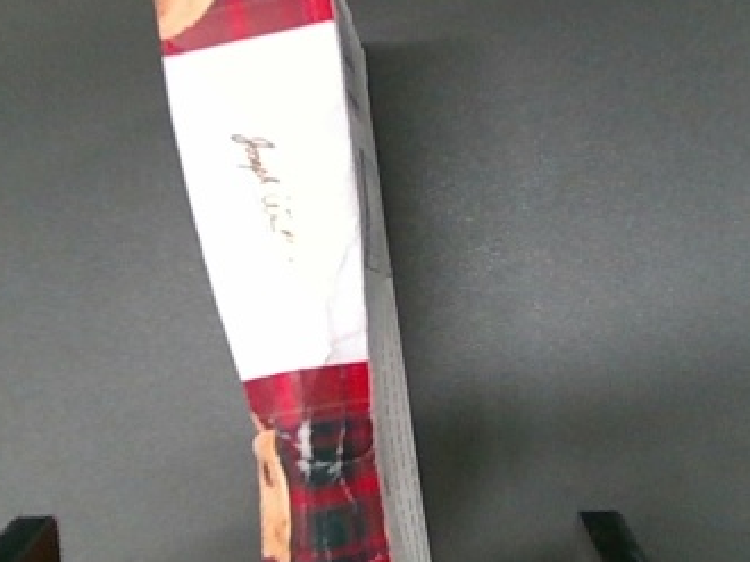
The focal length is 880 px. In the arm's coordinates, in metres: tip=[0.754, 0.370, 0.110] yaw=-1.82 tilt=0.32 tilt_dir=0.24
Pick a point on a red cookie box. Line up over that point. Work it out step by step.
Red cookie box: pixel (303, 431)
Where the gripper would land: (330, 500)
Gap right in the picture: about -0.006 m
Gap up in the picture: about 0.014 m
Picture right, in the arm's axes = (cos(yaw), sin(yaw)) = (cos(-1.82), sin(-1.82)) = (-0.247, -0.969)
Picture up, in the arm's axes = (-sin(yaw), cos(yaw)) = (0.969, -0.247)
Move = gap right * picture right + gap up * picture up = -0.006 * (-0.247, -0.969) + 0.014 * (0.969, -0.247) = (0.015, 0.002) m
Goal = tip + move = (0.754, 0.370) + (0.015, 0.002) = (0.769, 0.372) m
Distance to move = sqrt(0.015^2 + 0.002^2) = 0.015 m
Lined up already (within 0.02 m)? 0.015 < 0.02, so yes
